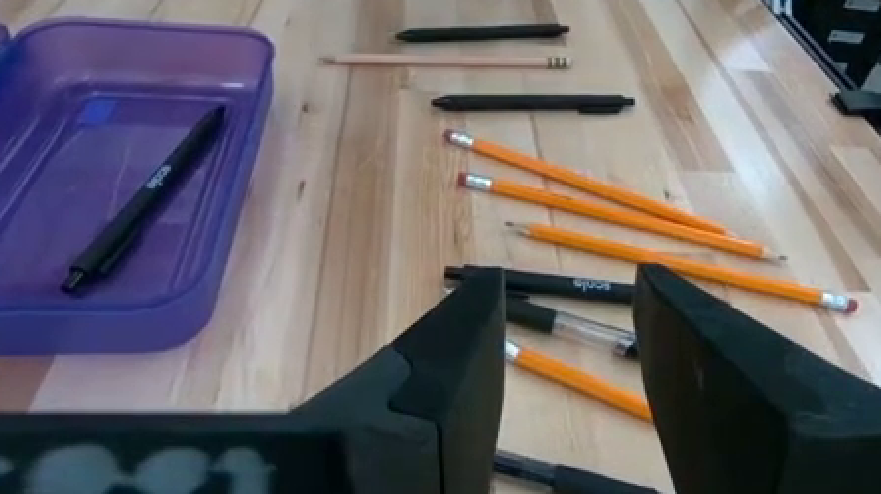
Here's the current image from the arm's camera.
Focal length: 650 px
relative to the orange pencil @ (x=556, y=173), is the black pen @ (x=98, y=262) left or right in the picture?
Left
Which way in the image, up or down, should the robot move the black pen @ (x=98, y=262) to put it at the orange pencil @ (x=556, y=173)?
Up
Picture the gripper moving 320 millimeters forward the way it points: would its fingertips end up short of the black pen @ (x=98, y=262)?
No
